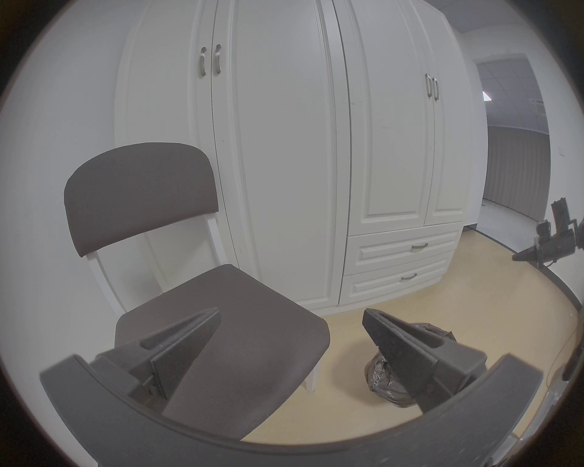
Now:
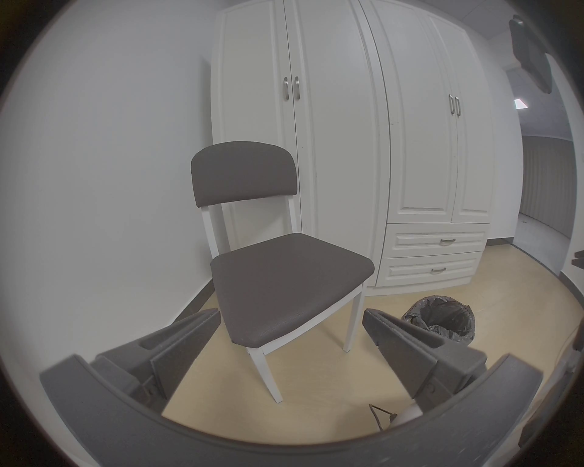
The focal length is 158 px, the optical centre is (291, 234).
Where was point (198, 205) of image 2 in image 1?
[80, 253]
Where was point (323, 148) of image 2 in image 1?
[252, 140]
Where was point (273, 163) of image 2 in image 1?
[176, 172]
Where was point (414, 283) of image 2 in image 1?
[382, 294]
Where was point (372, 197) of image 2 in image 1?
[326, 205]
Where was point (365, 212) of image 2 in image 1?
[318, 225]
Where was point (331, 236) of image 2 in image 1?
[275, 259]
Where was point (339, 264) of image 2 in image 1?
[274, 341]
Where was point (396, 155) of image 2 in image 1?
[358, 147]
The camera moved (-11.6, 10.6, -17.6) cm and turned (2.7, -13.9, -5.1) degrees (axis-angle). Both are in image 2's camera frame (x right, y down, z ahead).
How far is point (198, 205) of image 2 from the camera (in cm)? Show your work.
Same point in image 1: (80, 253)
Lens distortion: too large to triangulate
Depth by eye: about 45.4 cm
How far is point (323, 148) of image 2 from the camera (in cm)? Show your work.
Same point in image 1: (252, 140)
Lens distortion: too large to triangulate
Depth by eye: about 59.7 cm
